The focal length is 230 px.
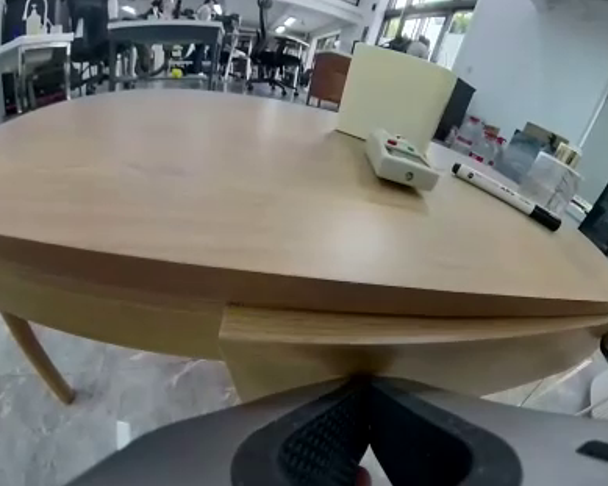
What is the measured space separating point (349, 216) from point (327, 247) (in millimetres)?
28

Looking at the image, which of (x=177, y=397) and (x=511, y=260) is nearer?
(x=511, y=260)

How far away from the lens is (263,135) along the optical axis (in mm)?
199

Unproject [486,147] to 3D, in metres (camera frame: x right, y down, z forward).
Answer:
(1.939, -1.123, 2.035)

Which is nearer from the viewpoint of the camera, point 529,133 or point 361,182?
point 361,182

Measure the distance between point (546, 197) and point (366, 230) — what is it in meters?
0.26

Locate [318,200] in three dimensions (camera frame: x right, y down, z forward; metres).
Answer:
(0.006, -0.020, 0.112)

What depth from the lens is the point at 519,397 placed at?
397 millimetres

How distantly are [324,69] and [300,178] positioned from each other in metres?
1.90

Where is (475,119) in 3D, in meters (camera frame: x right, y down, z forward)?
(1.930, -1.542, 2.177)

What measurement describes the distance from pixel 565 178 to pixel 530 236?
12.5 cm

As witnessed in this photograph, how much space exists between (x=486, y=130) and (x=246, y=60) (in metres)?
3.74

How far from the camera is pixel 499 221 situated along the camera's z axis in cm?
14.5

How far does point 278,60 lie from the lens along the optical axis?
2.43m

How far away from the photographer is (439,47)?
3.35 meters

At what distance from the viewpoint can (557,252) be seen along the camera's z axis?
4.90 inches

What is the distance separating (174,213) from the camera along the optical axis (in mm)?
89

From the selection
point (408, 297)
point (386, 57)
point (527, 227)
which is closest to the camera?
point (408, 297)

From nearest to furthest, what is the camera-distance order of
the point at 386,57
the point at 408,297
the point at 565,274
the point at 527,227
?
the point at 408,297 → the point at 565,274 → the point at 527,227 → the point at 386,57

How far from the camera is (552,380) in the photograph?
16.73 inches

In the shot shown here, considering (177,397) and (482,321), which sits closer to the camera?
(482,321)

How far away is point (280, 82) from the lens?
104.91 inches

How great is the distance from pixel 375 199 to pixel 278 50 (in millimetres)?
3106
